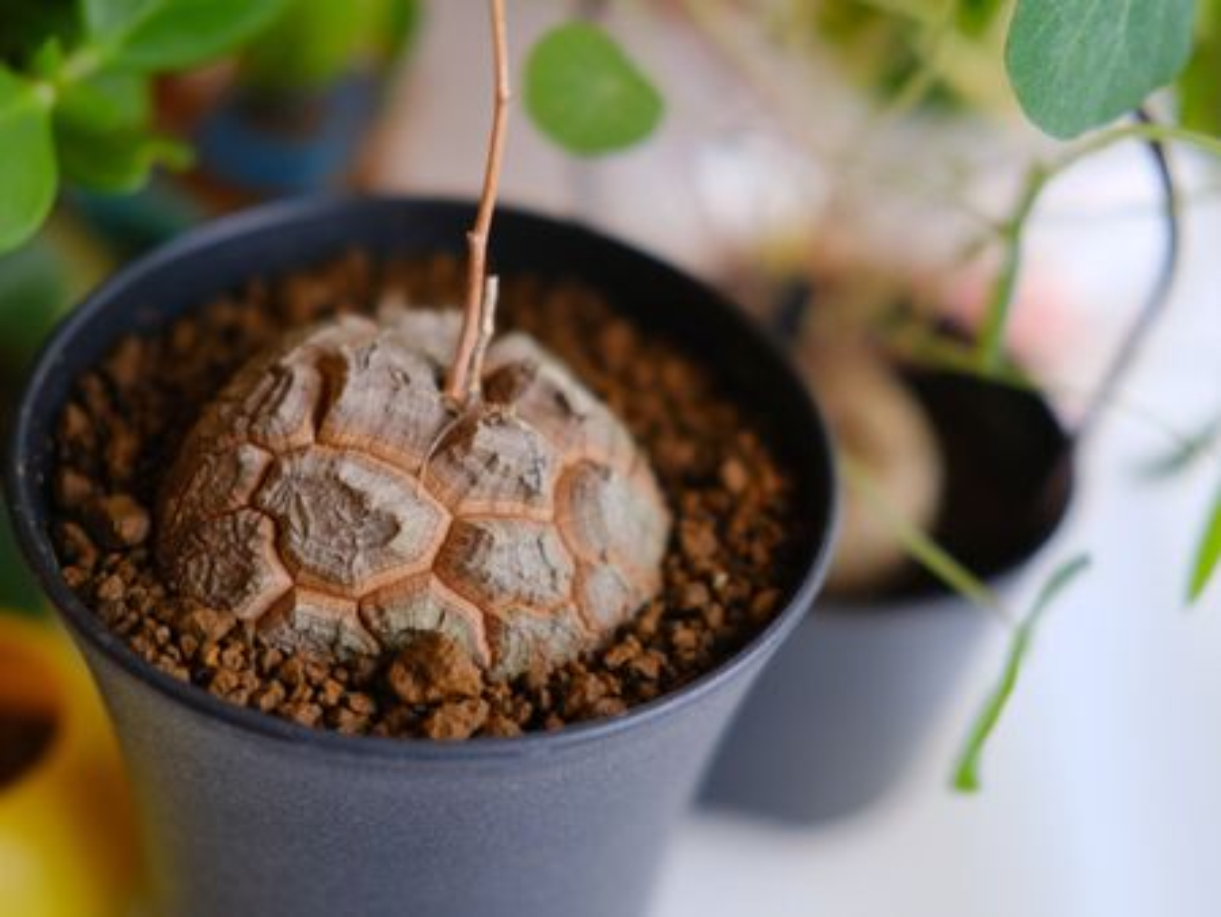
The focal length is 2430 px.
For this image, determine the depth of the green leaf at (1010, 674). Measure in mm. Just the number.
342

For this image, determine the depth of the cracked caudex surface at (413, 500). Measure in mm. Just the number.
317

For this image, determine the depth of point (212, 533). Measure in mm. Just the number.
318

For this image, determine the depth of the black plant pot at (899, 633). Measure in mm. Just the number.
396

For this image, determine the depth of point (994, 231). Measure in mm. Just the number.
372

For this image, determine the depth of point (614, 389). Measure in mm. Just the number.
370

